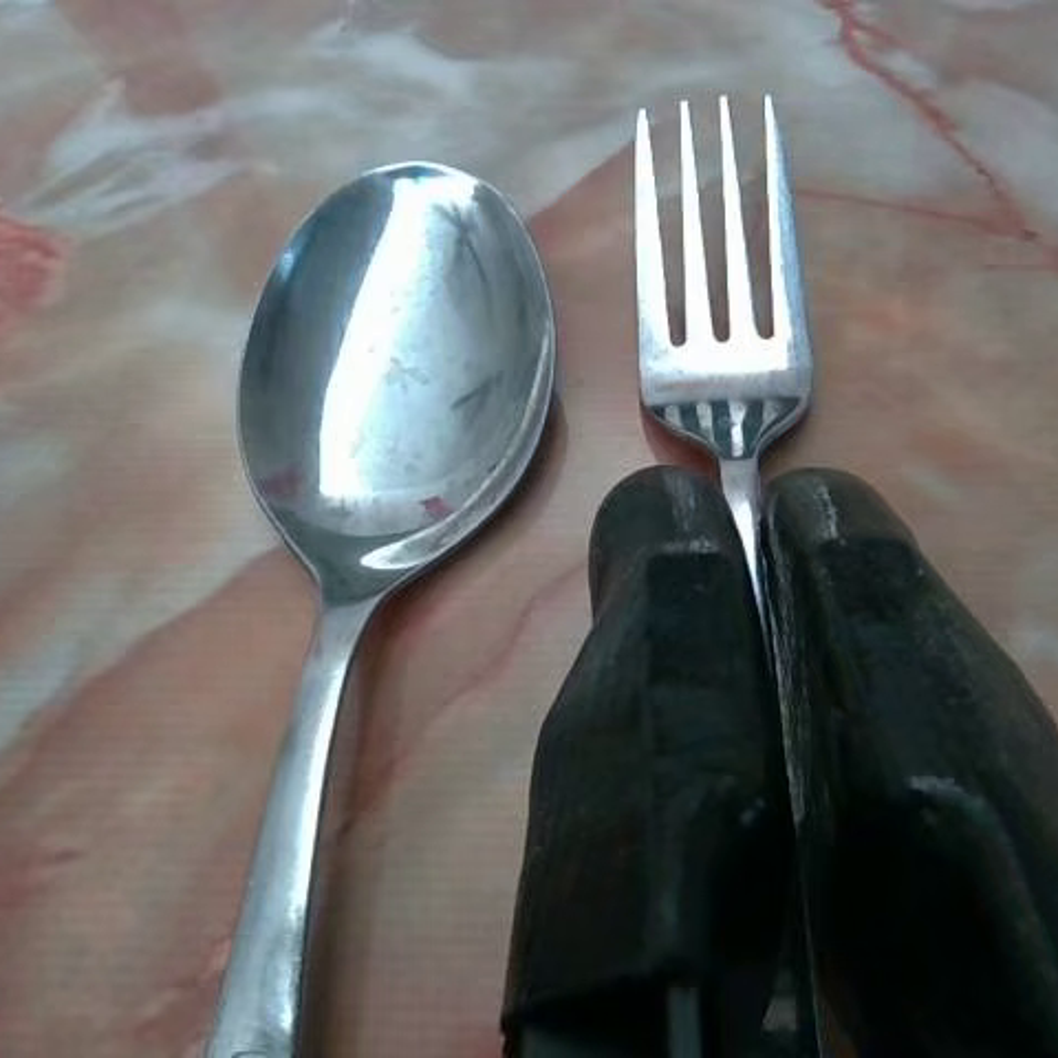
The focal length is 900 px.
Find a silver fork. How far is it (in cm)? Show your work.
Pixel: (735, 391)
Endpoints: (639, 363), (809, 356)
Apparent size = √((809 − 639)² + (363 − 356)²) = 170 px
Physical size ≈ 2.4 cm
Distance = focal length × physical size ÷ apparent size = 900 × 2.4 ÷ 170 = 12.7 cm
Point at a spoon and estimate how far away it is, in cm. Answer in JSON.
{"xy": [402, 342], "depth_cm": 11.3}
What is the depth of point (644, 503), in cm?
10.4
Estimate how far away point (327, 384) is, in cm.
11.1
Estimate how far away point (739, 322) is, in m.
0.13
